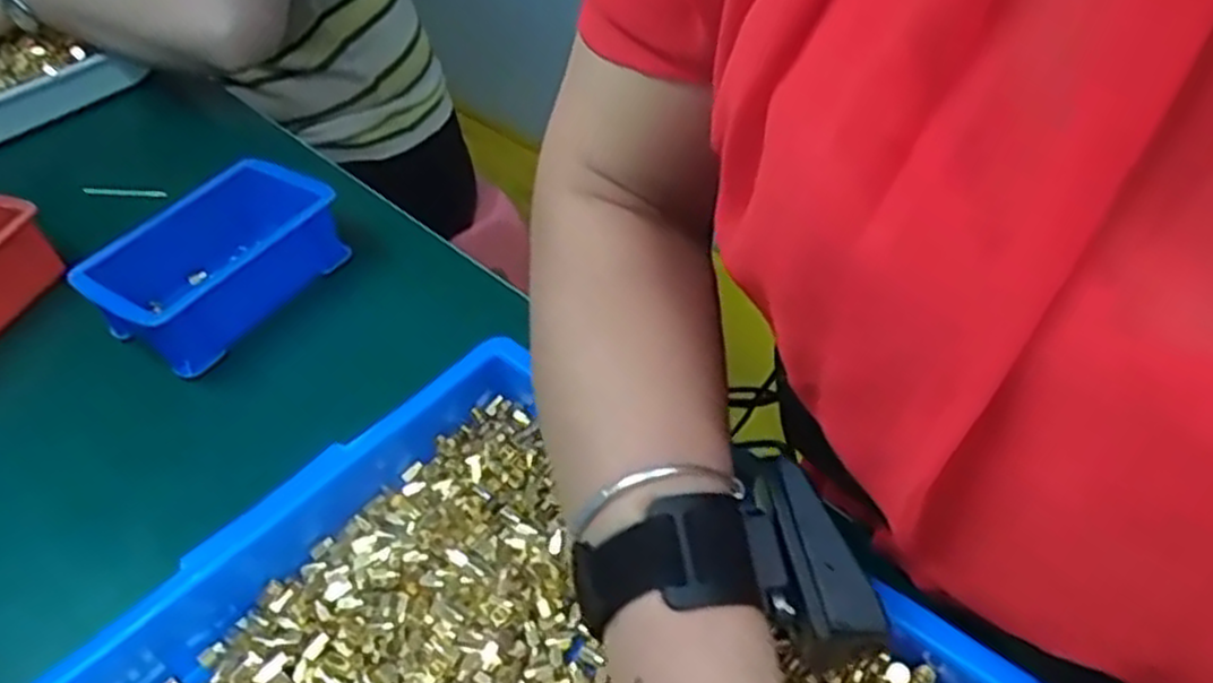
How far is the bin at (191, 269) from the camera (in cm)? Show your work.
Edges: (117, 337), (316, 179)
Physical span ~ 16.3 cm
Apparent span = sqrt((316 - 117)**2 + (337 - 179)**2) = 254 px
Focal length ~ 880 px
Distance from the camera = focal length * physical span / apparent span = 880 * 16.3 / 254 = 56.5 cm
